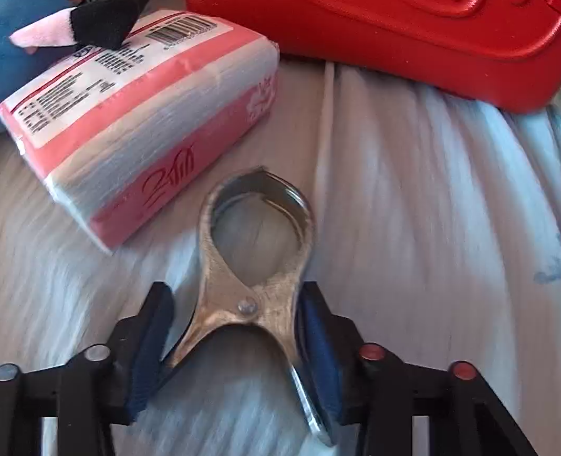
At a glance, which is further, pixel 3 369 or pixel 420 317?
pixel 420 317

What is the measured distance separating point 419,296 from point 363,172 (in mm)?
59

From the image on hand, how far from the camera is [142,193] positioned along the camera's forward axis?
0.109 metres

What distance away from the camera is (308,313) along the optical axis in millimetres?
99

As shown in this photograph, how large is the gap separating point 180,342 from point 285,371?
3.6cm

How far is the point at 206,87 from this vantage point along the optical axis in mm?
104

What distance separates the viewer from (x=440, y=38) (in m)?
0.140

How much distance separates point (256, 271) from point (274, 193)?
3.2 centimetres

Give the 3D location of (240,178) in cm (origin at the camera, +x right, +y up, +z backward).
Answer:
(-1.6, 2.0, -12.6)

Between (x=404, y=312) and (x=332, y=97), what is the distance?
113mm

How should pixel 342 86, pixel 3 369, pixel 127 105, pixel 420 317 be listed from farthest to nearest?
pixel 342 86, pixel 420 317, pixel 127 105, pixel 3 369

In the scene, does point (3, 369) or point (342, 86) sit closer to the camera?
point (3, 369)

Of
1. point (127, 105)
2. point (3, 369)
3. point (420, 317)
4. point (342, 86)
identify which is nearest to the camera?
point (3, 369)

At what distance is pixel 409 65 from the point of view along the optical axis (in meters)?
0.162

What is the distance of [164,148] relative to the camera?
10.5cm

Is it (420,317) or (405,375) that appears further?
(420,317)

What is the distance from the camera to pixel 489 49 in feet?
0.453

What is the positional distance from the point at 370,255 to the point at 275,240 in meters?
0.038

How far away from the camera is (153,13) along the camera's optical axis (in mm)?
123

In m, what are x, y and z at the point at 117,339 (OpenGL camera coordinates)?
(-0.044, -0.032, -0.078)

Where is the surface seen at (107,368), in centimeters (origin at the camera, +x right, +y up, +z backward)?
(-4.2, -3.6, -6.8)

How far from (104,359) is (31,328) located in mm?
57

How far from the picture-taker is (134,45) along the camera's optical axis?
10.7 centimetres
